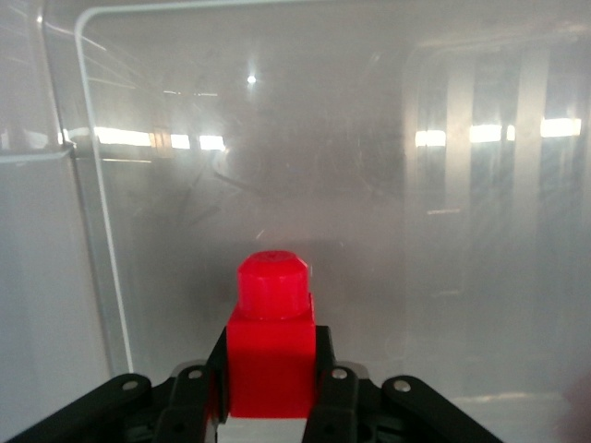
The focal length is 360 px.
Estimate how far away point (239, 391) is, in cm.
12.1
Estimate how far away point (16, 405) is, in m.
0.19
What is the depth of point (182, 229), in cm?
16.3
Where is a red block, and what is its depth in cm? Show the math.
Pixel: (271, 354)
Edge pixels: (225, 334), (316, 334)
Size in pixels = 316 − 225 = 91 px
Physical size ≈ 3.1 cm
Distance = focal length × physical size / size in pixels = 360 × 3.1 / 91 = 12.3 cm
